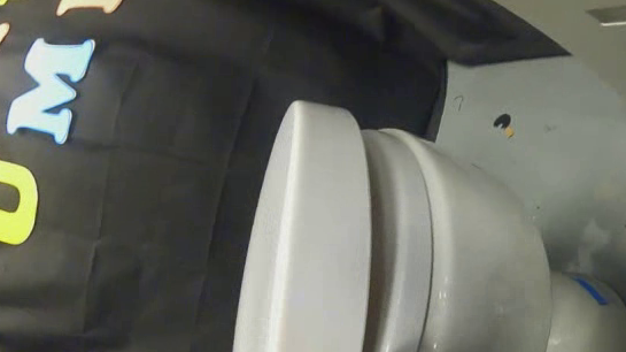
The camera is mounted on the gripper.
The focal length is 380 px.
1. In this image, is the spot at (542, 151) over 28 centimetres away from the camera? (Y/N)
Y
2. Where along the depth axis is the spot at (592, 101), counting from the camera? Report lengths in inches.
21 inches or so.
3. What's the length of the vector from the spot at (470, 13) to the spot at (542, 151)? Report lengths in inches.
The distance is about 21 inches.
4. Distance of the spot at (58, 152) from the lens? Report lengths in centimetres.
Roughly 97 centimetres.
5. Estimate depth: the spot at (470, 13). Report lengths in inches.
34 inches from the camera.
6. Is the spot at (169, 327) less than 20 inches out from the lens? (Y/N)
N
